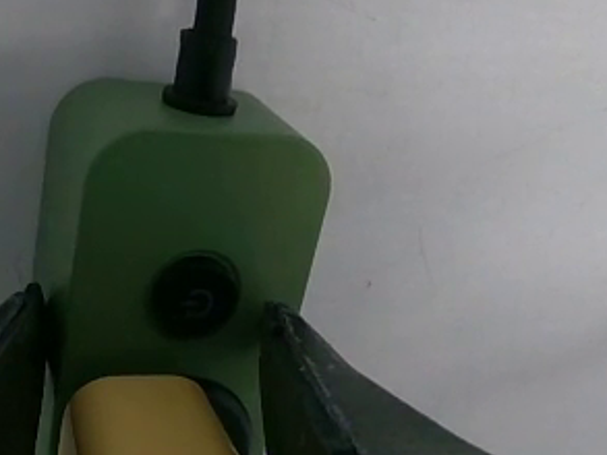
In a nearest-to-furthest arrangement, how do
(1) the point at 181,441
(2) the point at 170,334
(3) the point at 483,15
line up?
(1) the point at 181,441 → (2) the point at 170,334 → (3) the point at 483,15

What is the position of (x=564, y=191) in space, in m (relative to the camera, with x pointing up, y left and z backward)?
(0.010, -0.073, -0.243)

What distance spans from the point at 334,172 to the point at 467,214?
0.163 feet

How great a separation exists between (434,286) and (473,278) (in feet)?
0.049

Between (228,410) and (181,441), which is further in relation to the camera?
(228,410)

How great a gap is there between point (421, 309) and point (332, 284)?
0.036 meters

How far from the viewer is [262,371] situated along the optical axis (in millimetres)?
143

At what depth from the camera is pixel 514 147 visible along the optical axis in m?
0.223

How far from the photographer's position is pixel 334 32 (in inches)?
6.85

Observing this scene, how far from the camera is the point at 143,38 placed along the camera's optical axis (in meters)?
0.149

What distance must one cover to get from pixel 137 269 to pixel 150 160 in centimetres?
1.9

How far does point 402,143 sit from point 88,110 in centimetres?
8.8

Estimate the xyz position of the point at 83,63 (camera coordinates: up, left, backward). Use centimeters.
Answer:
(3.0, 4.0, -14.5)

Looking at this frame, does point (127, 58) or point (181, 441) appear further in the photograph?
point (127, 58)

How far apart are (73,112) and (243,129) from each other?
0.030 meters

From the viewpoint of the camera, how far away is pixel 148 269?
0.135 m

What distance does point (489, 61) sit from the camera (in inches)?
8.05

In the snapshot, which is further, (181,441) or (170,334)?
(170,334)

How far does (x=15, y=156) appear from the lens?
14.4 centimetres

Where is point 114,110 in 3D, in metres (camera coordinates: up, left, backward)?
(0.020, 0.032, -0.133)

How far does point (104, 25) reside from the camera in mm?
144

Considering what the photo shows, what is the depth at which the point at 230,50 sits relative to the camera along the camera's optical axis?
14.1 cm

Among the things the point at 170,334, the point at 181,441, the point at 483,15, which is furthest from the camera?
the point at 483,15
